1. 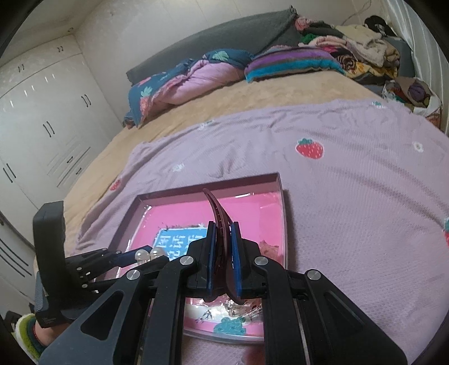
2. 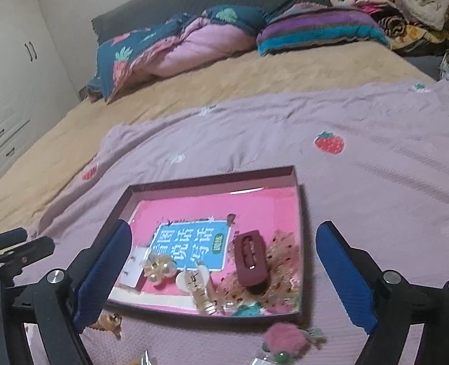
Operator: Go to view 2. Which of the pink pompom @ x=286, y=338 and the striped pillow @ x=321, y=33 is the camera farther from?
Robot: The striped pillow.
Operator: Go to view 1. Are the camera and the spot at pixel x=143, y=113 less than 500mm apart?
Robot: No.
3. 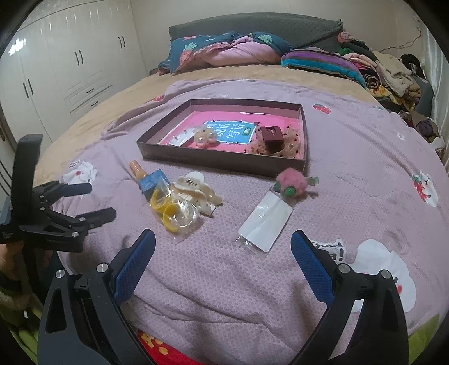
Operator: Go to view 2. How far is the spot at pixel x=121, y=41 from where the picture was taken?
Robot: 1215mm.
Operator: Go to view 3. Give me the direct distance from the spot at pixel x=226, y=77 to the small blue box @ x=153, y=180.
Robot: 803mm.
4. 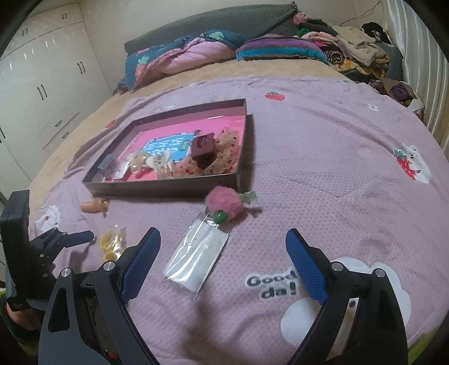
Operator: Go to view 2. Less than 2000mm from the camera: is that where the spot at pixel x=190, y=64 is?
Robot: Yes.
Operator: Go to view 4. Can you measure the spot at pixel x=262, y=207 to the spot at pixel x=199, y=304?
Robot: 122mm.
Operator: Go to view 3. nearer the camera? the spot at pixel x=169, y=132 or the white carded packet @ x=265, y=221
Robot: The white carded packet @ x=265, y=221.
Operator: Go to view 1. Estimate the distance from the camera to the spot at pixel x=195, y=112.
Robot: 808mm.
